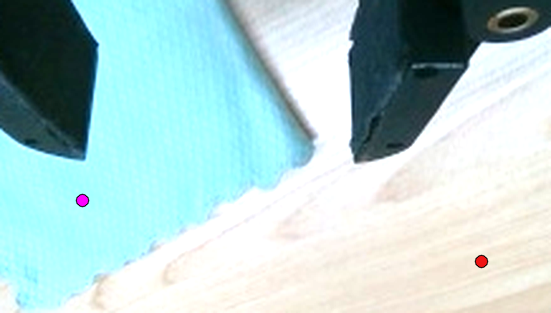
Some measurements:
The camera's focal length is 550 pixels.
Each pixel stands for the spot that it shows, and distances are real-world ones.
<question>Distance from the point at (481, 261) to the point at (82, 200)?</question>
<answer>about 12.8 centimeters</answer>
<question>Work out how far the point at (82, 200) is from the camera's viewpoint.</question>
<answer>about 17.8 centimeters</answer>
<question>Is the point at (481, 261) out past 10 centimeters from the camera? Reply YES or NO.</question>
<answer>YES</answer>
